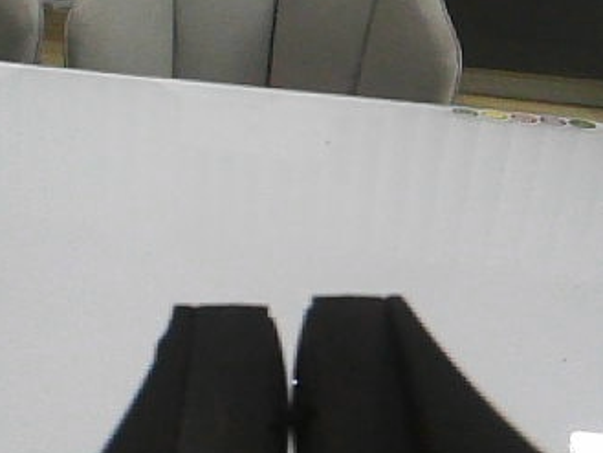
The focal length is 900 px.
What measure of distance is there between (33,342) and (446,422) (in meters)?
0.405

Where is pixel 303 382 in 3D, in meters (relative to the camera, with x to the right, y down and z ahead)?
(0.000, 0.018, 0.109)

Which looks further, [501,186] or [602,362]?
[501,186]

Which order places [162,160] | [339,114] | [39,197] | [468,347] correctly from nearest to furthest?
[468,347]
[39,197]
[162,160]
[339,114]

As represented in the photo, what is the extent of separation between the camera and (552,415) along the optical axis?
462mm

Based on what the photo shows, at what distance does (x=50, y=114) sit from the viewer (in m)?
0.760

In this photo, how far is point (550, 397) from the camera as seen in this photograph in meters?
0.476

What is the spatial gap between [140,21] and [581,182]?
598mm

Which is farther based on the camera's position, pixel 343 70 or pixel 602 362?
pixel 343 70

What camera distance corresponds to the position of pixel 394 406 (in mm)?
102

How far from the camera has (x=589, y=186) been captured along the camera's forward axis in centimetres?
73.3

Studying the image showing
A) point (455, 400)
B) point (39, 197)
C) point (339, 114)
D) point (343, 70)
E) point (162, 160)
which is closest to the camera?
point (455, 400)

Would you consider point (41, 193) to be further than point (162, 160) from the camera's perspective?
No

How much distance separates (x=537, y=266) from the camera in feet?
1.976

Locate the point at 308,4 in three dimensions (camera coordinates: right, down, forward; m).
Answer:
(0.010, -0.283, 1.133)

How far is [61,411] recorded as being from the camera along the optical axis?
16.62 inches

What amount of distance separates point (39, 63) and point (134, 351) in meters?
0.690

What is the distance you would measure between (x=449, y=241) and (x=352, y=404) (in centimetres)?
52.8

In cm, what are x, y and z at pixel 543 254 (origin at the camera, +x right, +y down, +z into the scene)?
(16.2, 1.7, 61.9)

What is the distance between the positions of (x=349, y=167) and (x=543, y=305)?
0.709 ft

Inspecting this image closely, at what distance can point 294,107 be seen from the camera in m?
0.841

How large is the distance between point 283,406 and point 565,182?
66.9cm

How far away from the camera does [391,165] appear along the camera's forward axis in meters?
0.733
